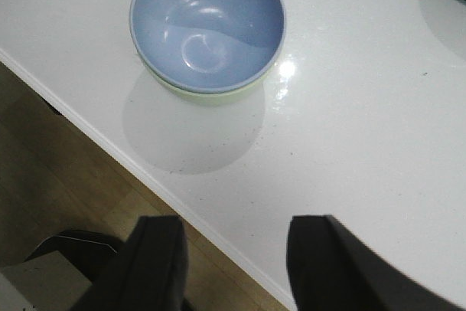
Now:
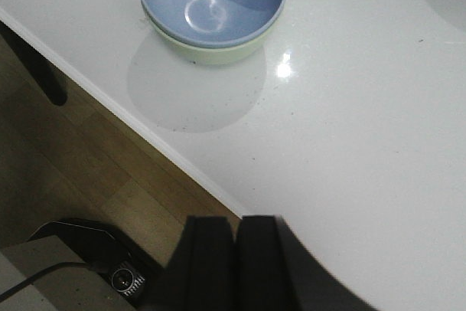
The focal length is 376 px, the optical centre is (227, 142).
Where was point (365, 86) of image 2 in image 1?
[367, 123]
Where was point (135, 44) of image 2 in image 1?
[131, 80]
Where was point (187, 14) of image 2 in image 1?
[184, 53]
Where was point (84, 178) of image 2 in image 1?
[86, 189]
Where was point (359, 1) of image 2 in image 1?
[360, 32]
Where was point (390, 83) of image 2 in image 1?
[393, 120]
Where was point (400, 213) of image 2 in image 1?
[403, 259]
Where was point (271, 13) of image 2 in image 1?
[270, 52]
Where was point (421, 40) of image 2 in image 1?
[424, 74]
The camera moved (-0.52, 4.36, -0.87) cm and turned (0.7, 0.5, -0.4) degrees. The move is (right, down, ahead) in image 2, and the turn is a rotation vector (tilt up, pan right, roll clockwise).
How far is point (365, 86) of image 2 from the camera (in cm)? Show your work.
Match in image 1: (367, 123)
Lens distortion: small
Without the rotation = (367, 123) rotated by (-0.7, -0.5, 0.4) degrees = (363, 129)
Parallax in y = 129 − 86 = 43 px
Pixels from centre = 129 − 142 = -13 px
Depth = (focal length × move down − pixels from centre × move ahead) ÷ parallax = (376 × 4.36 − (-13) × (-0.87)) ÷ 43 = (1639.36 − 11.31) ÷ 43 = 1628.05 ÷ 43 = 37.9 cm
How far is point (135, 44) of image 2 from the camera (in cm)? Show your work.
Match in image 1: (131, 80)
Lens distortion: small
Without the rotation = (131, 80) rotated by (-0.7, -0.5, 0.4) degrees = (128, 84)
Parallax in y = 84 − 44 = 40 px
Pixels from centre = 84 − 142 = -58 px
Depth = (focal length × move down − pixels from centre × move ahead) ÷ parallax = (376 × 4.36 − (-58) × (-0.87)) ÷ 40 = (1639.36 − 50.46) ÷ 40 = 1588.9 ÷ 40 = 39.7 cm
